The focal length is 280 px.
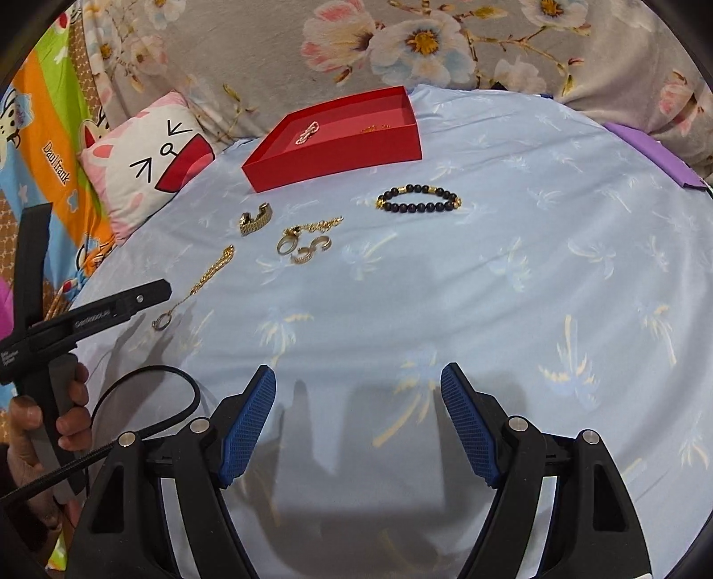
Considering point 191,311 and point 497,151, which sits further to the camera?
point 497,151

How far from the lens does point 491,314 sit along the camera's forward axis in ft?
0.482

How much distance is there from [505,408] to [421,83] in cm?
64.3

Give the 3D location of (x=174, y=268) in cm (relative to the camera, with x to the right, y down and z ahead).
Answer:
(-23.1, -3.9, 28.8)

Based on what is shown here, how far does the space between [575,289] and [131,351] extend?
38.8cm

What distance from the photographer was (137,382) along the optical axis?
0.596ft

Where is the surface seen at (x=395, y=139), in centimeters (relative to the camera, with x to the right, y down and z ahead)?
(4.4, -18.9, 28.4)

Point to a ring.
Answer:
(156, 324)

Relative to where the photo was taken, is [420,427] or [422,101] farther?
[422,101]

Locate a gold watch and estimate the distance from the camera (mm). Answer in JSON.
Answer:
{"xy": [256, 223], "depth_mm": 279}

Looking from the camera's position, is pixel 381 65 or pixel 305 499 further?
pixel 381 65

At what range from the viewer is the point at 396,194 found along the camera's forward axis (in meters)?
0.256

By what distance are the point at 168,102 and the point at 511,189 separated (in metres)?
0.861

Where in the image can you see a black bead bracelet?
(419,199)

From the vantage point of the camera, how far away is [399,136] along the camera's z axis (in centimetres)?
28.1

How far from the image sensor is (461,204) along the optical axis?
223 millimetres

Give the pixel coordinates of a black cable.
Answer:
(198, 393)

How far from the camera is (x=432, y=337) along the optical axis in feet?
0.486

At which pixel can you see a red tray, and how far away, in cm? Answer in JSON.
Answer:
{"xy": [339, 156], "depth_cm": 31.0}

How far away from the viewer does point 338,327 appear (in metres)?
0.170

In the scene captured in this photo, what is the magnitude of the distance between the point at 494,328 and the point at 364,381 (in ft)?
0.256

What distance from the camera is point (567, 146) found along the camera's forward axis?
0.264 m
